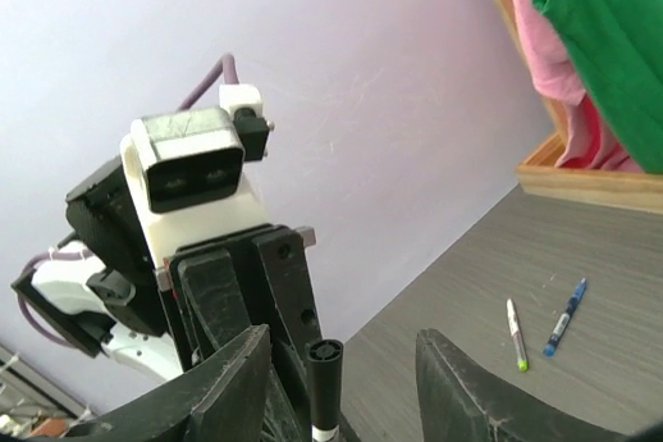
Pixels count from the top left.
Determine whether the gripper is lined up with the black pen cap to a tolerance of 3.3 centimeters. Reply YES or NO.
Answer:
YES
